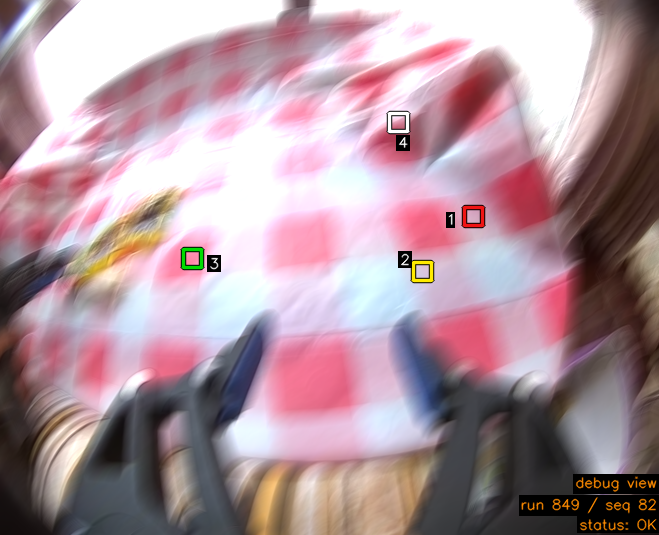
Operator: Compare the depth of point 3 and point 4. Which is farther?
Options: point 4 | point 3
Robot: point 4
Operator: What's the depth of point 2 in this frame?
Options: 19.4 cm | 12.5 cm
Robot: 19.4 cm
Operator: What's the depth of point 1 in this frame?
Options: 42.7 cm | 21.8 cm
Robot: 21.8 cm
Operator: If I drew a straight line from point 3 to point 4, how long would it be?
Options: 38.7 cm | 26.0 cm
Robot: 26.0 cm
